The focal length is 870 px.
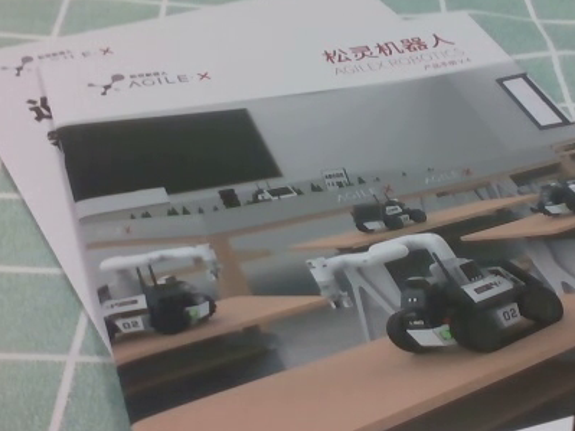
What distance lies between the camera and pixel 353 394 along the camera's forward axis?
256 millimetres

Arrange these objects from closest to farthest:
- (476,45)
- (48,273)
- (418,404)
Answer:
(418,404) → (48,273) → (476,45)

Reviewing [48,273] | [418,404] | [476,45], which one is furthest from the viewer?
[476,45]

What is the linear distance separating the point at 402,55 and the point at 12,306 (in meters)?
0.218

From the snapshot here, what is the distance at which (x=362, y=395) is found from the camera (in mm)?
256

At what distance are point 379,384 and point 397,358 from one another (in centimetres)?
1.2

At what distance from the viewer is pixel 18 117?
0.383 metres

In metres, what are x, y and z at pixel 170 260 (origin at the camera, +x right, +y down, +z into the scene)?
(-0.040, 0.015, 0.304)

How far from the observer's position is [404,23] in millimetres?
446

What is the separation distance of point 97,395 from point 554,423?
0.447 ft

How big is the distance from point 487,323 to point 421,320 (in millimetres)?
21

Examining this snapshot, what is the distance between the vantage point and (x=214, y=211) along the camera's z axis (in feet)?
1.067

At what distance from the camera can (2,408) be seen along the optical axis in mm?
266

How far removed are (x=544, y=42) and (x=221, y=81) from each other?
16.2 cm

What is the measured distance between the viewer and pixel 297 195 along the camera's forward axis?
333 mm

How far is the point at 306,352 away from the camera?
0.889 feet

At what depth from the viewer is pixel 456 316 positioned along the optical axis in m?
0.278

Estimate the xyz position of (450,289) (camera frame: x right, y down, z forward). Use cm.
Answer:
(5.4, 2.4, 28.7)

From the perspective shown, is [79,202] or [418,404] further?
[79,202]

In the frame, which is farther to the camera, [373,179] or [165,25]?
[165,25]

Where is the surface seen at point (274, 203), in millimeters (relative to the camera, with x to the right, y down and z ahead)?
(-5, -4, 329)

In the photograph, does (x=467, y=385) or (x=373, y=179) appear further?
(x=373, y=179)

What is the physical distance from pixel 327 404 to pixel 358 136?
14.5 cm
